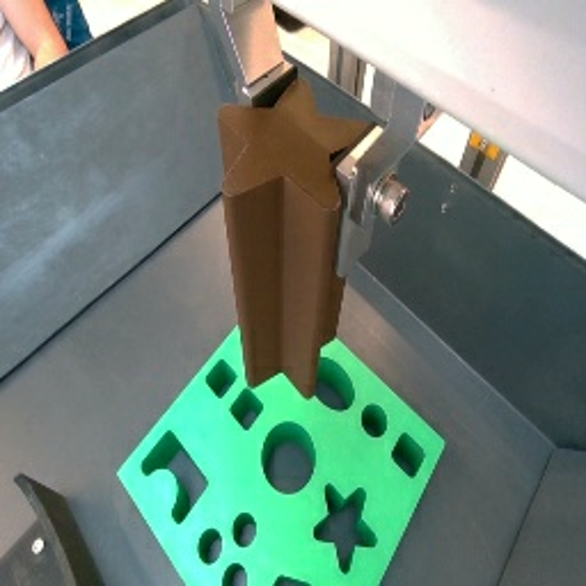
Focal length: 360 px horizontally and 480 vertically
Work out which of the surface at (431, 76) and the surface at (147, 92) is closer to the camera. The surface at (431, 76)
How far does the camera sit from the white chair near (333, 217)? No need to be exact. I can't find the white chair in this picture.
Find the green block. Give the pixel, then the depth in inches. (207, 470), 14 inches
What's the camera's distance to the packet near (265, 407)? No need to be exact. This photo doesn't show any packet.
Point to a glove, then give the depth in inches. The camera can't see the glove from here.
